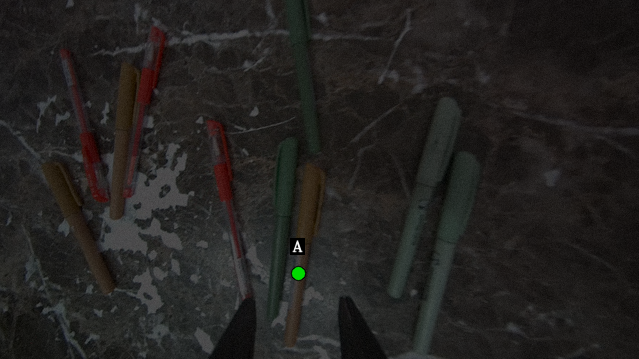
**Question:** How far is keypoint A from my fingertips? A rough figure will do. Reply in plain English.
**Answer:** My estimate: 4 inches.

